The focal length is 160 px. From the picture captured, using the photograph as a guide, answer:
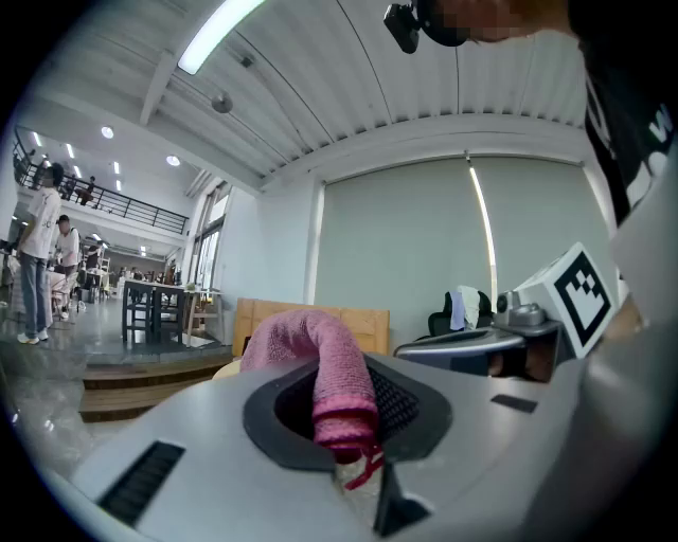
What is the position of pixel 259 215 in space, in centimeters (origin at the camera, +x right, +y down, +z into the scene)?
(-130.5, -89.6, 231.1)

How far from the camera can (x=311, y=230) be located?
1.794 m

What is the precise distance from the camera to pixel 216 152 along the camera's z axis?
155.8 cm

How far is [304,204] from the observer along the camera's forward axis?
1.871 meters

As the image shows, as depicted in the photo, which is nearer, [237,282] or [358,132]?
[358,132]

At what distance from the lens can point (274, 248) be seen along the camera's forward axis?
1967mm

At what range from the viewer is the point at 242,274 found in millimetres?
2242

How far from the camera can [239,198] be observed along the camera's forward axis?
284.0 centimetres

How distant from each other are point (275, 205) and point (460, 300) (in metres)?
2.423

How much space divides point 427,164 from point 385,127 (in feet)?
2.095

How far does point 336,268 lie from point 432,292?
3.194 ft

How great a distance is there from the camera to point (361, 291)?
5.034ft

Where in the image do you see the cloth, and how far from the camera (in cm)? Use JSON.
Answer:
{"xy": [323, 375], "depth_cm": 6.7}

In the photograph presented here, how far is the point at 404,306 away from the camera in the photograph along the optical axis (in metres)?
1.343

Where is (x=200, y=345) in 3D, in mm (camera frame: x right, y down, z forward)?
(-1938, 1034, 1666)

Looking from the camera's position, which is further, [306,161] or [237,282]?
[237,282]

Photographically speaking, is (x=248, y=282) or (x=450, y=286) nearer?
(x=450, y=286)

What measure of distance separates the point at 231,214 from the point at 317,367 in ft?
12.598
